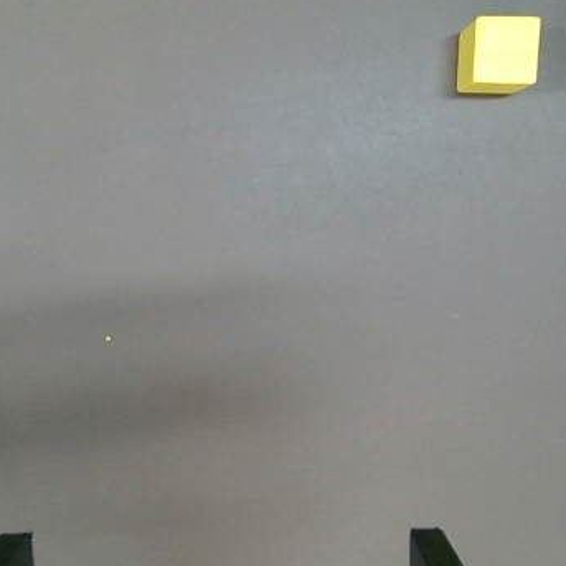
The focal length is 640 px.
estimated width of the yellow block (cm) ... 6.0
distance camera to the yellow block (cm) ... 48.6
